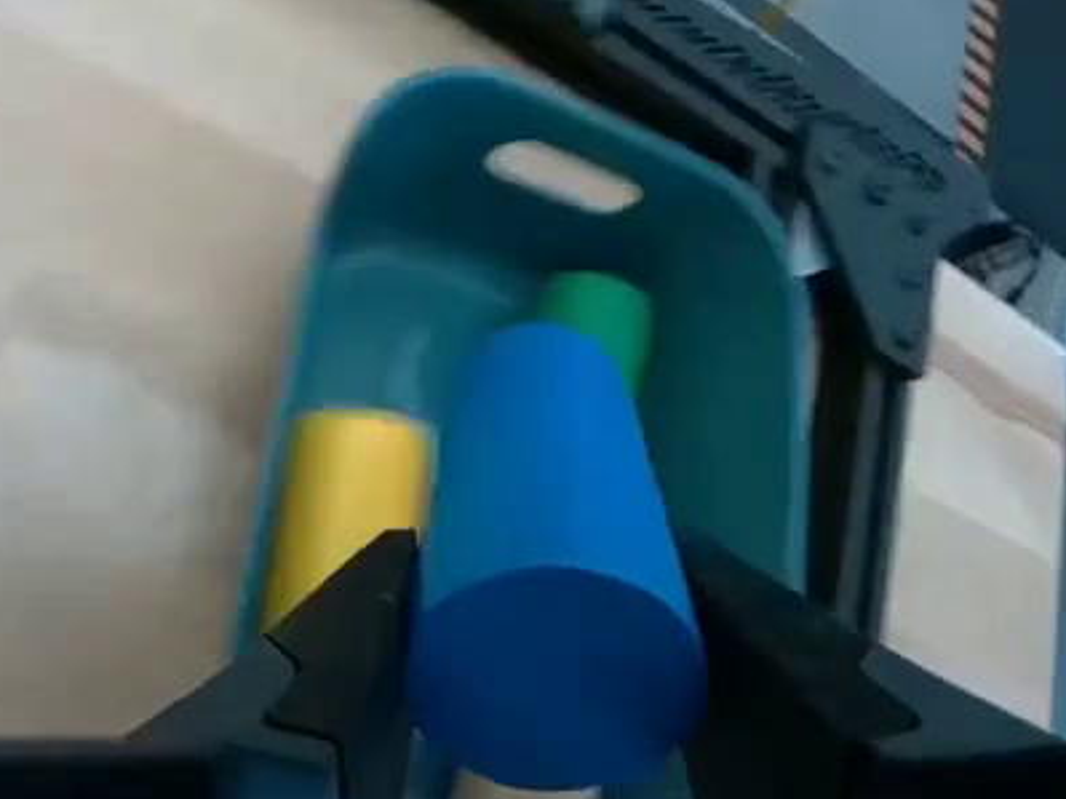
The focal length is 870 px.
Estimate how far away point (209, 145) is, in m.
0.192
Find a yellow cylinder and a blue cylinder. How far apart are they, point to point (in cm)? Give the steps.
Yellow cylinder: at (340, 506), depth ≈ 16.0 cm
Blue cylinder: at (549, 565), depth ≈ 7.9 cm
Offset across the image ≈ 3.0 cm
Depth offset = 16.0 − 7.9 = 8.1 cm
Total distance = √(offset across the image² + depth offset²) = √(3.0² + 8.1²) = 8.6 cm
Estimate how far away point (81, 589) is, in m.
0.165
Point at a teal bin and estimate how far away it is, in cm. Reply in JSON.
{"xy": [714, 388], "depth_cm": 19.7}
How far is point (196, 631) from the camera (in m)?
0.173
